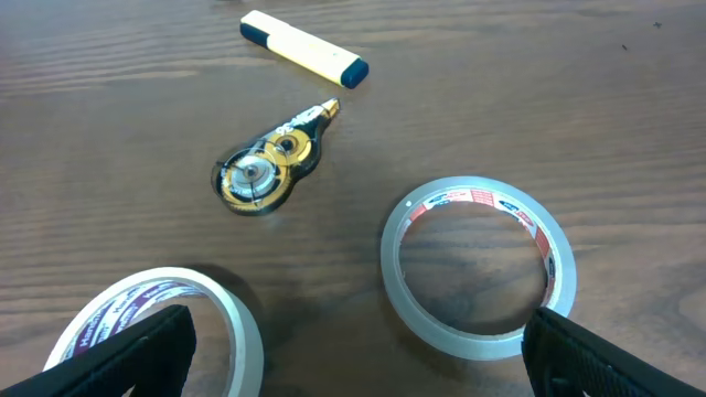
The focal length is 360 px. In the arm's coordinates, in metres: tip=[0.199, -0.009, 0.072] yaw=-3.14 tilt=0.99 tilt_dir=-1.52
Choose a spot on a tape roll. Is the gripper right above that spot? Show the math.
Tape roll: at (471, 189)
Going straight down, the gripper lands at: (366, 362)
Offset right in the picture ~ 0.060 m
Offset up in the picture ~ 0.088 m
Picture right, in the arm's axes = (cos(yaw), sin(yaw)) = (cos(-3.14), sin(-3.14)) = (-1.000, -0.002)
Picture up, in the arm's axes = (-sin(yaw), cos(yaw)) = (0.002, -1.000)
Move = offset right * picture right + offset up * picture up = 0.060 * (-1.000, -0.002) + 0.088 * (0.002, -1.000) = (-0.060, -0.088) m
Target = tip + move = (0.199, -0.009) + (-0.060, -0.088) = (0.139, -0.097) m
Distance to move = sqrt((-0.060)**2 + (-0.088)**2) = 0.107 m
Lined up (within 0.02 m)? 0.107 >= 0.02, so no
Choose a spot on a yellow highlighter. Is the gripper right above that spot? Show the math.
Yellow highlighter: at (324, 58)
Going straight down, the gripper lands at: (366, 362)
Offset right in the picture ~ -0.027 m
Offset up in the picture ~ 0.199 m
Picture right, in the arm's axes = (cos(yaw), sin(yaw)) = (cos(-3.14), sin(-3.14)) = (-1.000, -0.002)
Picture up, in the arm's axes = (-sin(yaw), cos(yaw)) = (0.002, -1.000)
Move = offset right * picture right + offset up * picture up = -0.027 * (-1.000, -0.002) + 0.199 * (0.002, -1.000) = (0.027, -0.199) m
Target = tip + move = (0.199, -0.009) + (0.027, -0.199) = (0.226, -0.208) m
Distance to move = sqrt(0.027**2 + (-0.199)**2) = 0.201 m
Lined up (within 0.02 m)? 0.201 >= 0.02, so no
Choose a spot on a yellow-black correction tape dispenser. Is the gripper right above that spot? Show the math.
Yellow-black correction tape dispenser: at (258, 170)
Going straight down, the gripper lands at: (366, 362)
Offset right in the picture ~ -0.063 m
Offset up in the picture ~ 0.105 m
Picture right, in the arm's axes = (cos(yaw), sin(yaw)) = (cos(-3.14), sin(-3.14)) = (-1.000, -0.002)
Picture up, in the arm's axes = (-sin(yaw), cos(yaw)) = (0.002, -1.000)
Move = offset right * picture right + offset up * picture up = -0.063 * (-1.000, -0.002) + 0.105 * (0.002, -1.000) = (0.063, -0.105) m
Target = tip + move = (0.199, -0.009) + (0.063, -0.105) = (0.262, -0.114) m
Distance to move = sqrt(0.063**2 + (-0.105)**2) = 0.122 m
Lined up (within 0.02 m)? 0.122 >= 0.02, so no
